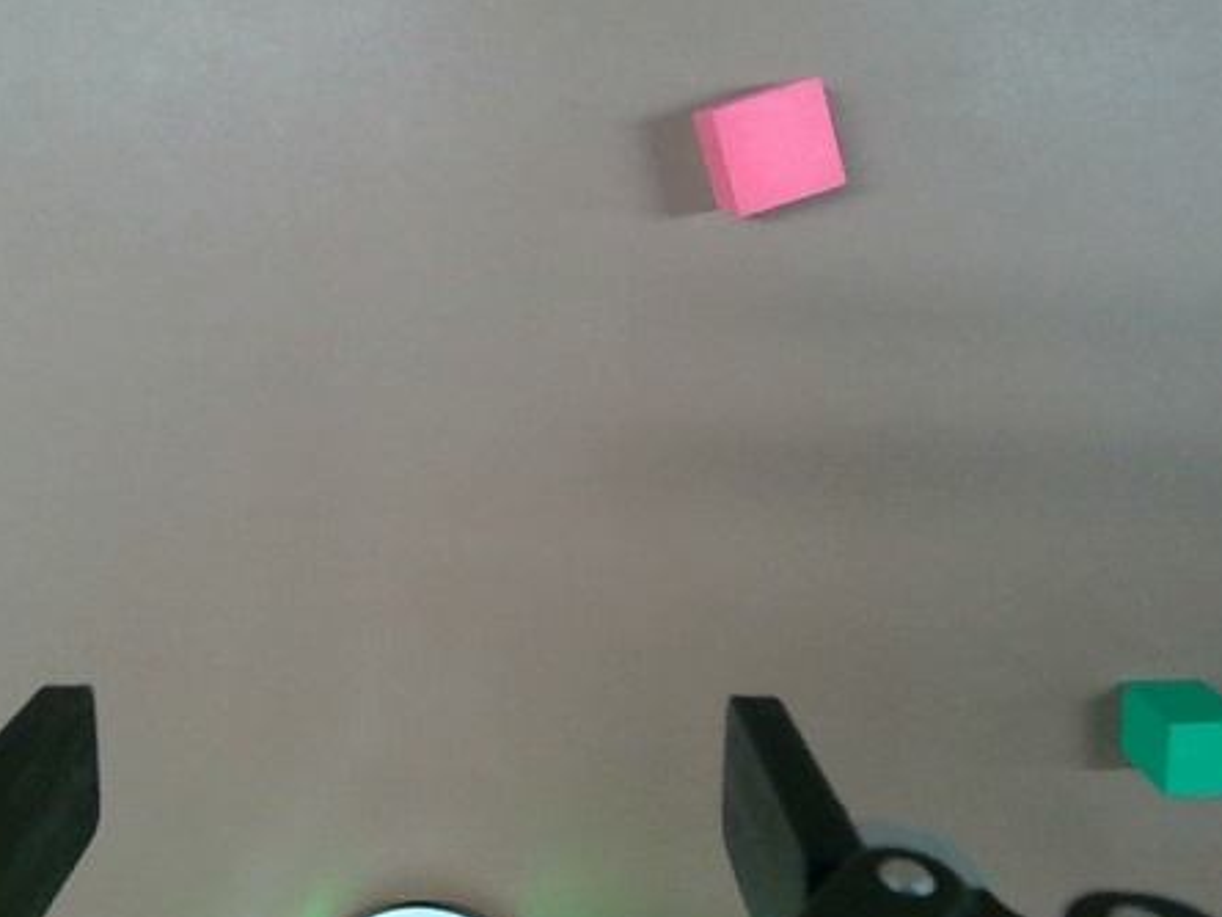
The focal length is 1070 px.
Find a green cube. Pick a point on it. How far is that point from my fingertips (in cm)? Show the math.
Where the fingertips would meet: pixel (412, 756), depth ≈ 16.4 cm
Green cube: pixel (1182, 733), depth ≈ 64.1 cm
Forward = object depth − fingertip depth = 64.1 − 16.4 = 47.7 cm
Right of the fingertips ≈ 43.6 cm
Down from the fingertips ≈ 16.8 cm
Total distance = √(forward² + right² + down²) = √(47.7² + 43.6² + 16.8²) = 66.8 cm
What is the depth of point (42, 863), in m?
0.13
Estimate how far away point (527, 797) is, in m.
0.72
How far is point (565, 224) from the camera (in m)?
0.64
